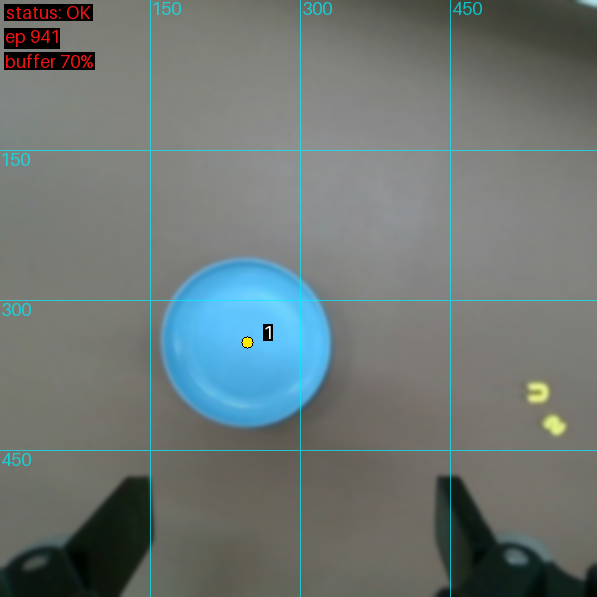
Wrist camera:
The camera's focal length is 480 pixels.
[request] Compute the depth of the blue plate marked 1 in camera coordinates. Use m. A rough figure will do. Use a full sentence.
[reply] The blue plate marked 1 lies at roughly 0.58 m from the camera.
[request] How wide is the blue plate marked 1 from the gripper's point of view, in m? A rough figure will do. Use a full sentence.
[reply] The blue plate marked 1 is roughly 0.20 m across.
